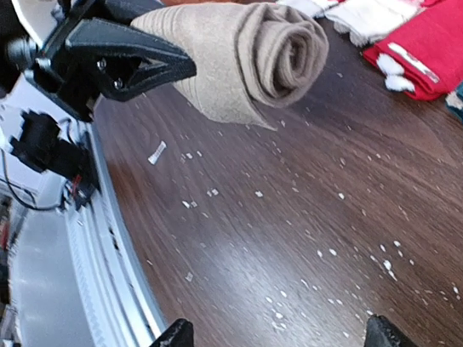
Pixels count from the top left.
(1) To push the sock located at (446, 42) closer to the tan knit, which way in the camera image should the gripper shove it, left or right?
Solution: Left.
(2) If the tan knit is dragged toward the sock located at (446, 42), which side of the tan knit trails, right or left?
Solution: Left.
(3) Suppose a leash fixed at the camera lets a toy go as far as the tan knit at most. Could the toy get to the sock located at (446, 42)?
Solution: No.
